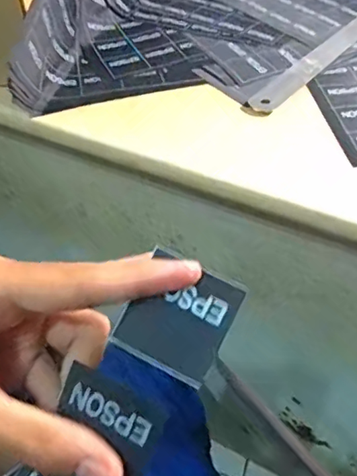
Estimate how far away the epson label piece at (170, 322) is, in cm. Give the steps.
Opposite edges: (204, 271), (155, 367)
Real size ≈ 4.2 cm
Size in pixels = √((204 − 155)² + (367 − 271)²) = 108 px
Focal length ≈ 520 px
Distance = focal length × real size / size in pixels = 520 × 4.2 / 108 = 20.2 cm
